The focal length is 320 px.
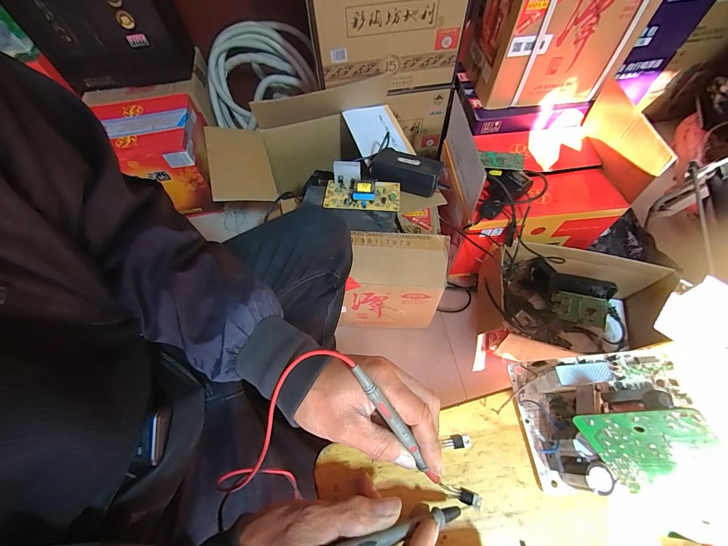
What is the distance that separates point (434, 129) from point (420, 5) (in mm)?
359

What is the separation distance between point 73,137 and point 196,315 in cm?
17.4

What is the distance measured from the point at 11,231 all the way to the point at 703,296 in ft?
1.878

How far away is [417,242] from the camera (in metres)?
0.619

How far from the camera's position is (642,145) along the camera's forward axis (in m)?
0.689

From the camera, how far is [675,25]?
0.887 m

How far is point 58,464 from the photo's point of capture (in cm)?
21.2

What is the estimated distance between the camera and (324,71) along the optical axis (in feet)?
2.798

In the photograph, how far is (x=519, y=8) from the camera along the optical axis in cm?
66.4

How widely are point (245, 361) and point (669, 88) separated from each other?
1625 millimetres

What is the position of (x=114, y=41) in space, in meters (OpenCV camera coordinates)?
(-0.687, -0.639, 0.888)

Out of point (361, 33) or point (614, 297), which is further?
point (614, 297)

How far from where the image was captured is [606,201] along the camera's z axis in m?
0.753

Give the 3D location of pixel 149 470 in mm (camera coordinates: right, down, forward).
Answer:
(-214, 198, 323)

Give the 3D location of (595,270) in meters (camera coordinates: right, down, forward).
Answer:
(0.587, -0.007, 0.819)

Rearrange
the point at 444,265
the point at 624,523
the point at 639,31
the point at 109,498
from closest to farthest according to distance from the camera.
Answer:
the point at 624,523
the point at 109,498
the point at 444,265
the point at 639,31

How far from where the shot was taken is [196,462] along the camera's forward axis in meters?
0.448

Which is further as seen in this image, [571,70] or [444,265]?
[571,70]

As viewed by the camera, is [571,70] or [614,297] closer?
[571,70]

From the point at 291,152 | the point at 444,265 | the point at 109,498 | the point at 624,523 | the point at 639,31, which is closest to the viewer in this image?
the point at 624,523

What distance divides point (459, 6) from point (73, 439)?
1.006 meters

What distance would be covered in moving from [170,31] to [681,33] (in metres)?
1.446

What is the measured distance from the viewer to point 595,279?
840mm
